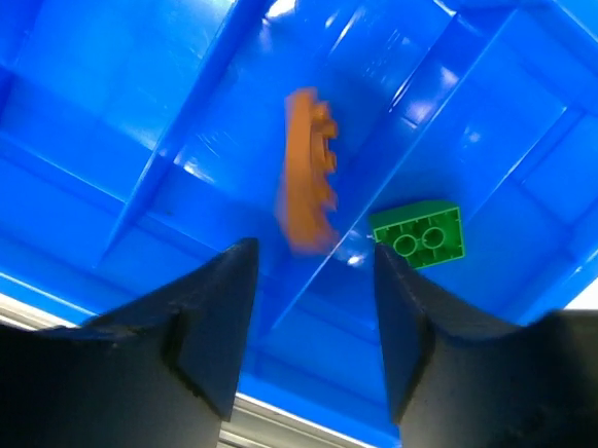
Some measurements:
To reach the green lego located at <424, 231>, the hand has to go right.
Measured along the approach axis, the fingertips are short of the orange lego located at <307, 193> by 0.032 m.
